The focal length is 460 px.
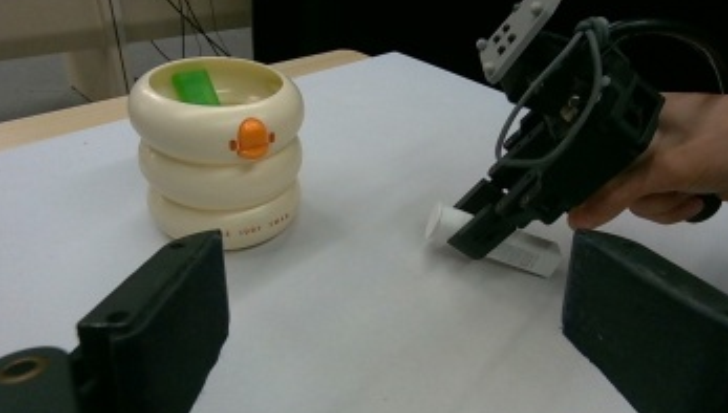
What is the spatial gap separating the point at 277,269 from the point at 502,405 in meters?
0.152

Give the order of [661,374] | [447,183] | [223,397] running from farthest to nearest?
[447,183] → [223,397] → [661,374]

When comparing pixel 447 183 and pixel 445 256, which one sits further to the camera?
pixel 447 183

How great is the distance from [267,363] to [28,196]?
226 millimetres

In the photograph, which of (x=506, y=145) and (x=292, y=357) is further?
(x=506, y=145)

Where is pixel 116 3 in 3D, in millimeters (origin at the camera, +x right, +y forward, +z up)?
(-829, 1522, 681)

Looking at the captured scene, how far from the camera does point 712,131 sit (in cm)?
22.3

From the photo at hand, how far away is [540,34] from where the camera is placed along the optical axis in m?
0.238

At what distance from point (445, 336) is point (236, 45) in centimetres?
188.9

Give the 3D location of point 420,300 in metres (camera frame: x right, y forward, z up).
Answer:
(0.035, 0.280, -0.059)

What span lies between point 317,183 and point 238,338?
0.164m

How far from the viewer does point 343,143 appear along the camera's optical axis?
17.15 inches

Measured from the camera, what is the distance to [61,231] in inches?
11.46

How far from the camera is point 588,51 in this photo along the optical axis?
22.1 centimetres

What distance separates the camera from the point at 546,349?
0.261m

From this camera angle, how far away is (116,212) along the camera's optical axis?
313 millimetres

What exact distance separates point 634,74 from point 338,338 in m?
0.201

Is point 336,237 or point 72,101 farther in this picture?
point 72,101

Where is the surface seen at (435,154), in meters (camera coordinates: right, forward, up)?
(0.068, 0.440, 0.050)

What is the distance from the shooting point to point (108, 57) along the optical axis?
161.0 cm

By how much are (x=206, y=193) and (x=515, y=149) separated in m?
0.191

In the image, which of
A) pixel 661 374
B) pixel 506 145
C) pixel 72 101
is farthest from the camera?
pixel 72 101

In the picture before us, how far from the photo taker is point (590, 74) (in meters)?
0.225
